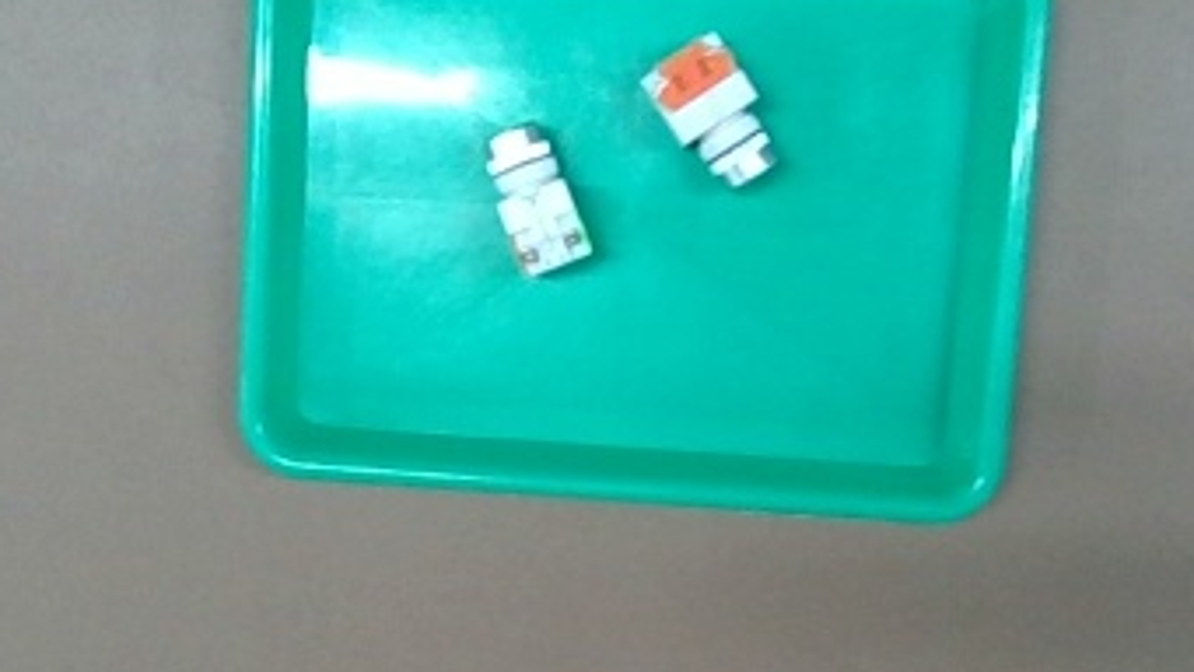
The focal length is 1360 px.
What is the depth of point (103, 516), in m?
0.64
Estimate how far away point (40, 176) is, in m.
0.62
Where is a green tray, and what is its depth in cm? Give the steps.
Position in the image: (796, 337)
Endpoints: (249, 190), (1022, 228)
Apparent size = √((1022 − 249)² + (228 − 190)²) = 774 px
Actual size ≈ 33.5 cm
Depth = focal length × actual size / apparent size = 1360 × 33.5 / 774 = 58.9 cm
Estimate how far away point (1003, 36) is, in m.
0.58
